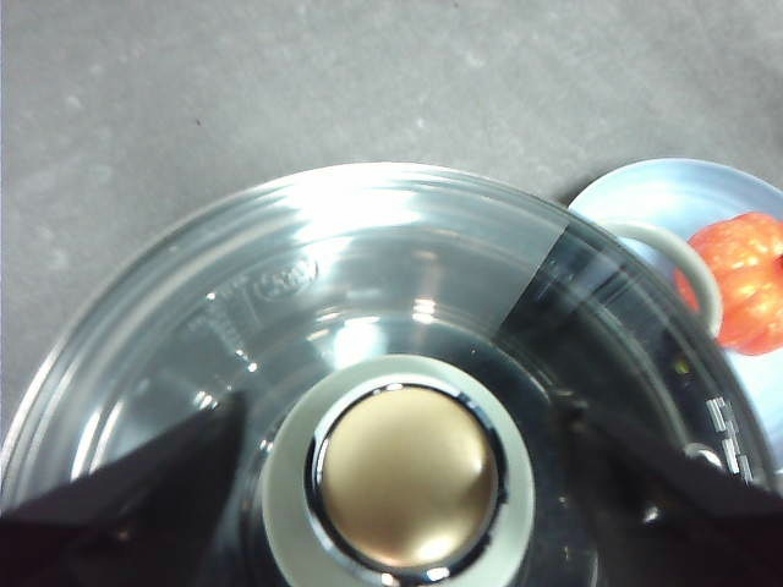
<question>From the camera's view, which side of the lid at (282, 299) faces away from the orange pumpkin, left or right, so a sideways reach there won't hit the orange pumpkin?</question>
<answer>left</answer>
<question>To spot the orange pumpkin near the beginning of an edge-to-edge sweep of the photo, should the sweep begin at the left or right edge?</question>
<answer>right</answer>
